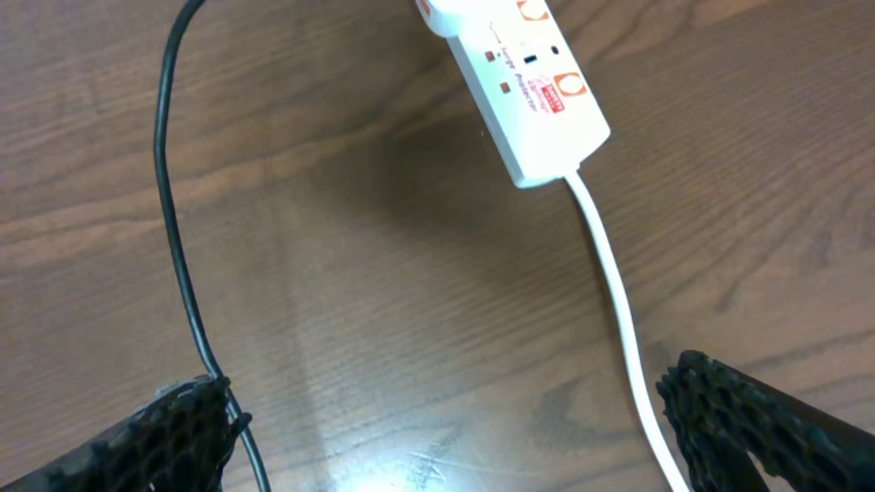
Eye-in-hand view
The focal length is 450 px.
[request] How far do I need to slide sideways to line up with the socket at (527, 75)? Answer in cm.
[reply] Right: 5.5 cm.
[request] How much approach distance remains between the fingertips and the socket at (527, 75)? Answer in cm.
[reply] Roughly 21.2 cm.
